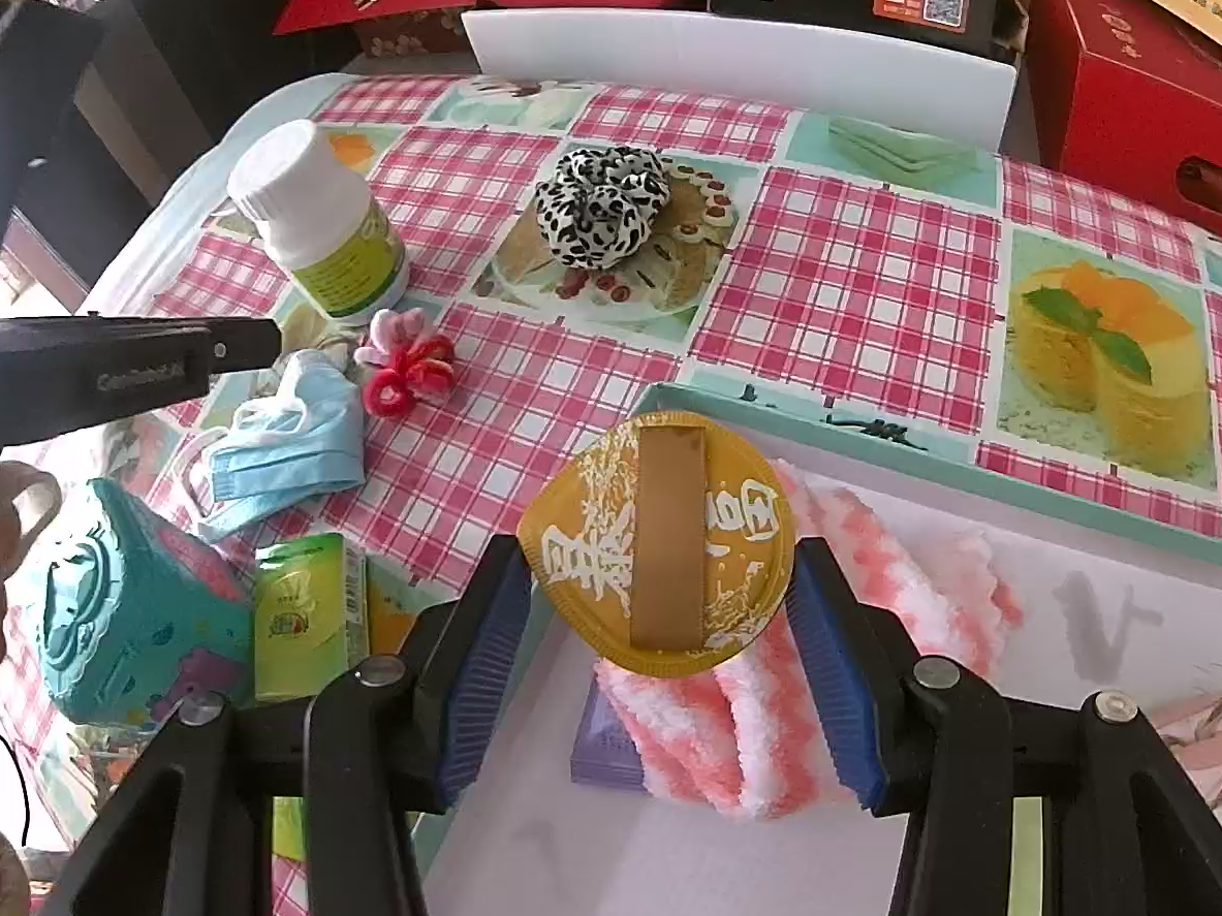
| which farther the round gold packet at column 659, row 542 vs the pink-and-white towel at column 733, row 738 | pink-and-white towel |
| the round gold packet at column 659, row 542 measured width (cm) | 4.8 |
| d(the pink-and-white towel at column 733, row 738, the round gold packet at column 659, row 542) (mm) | 61 |
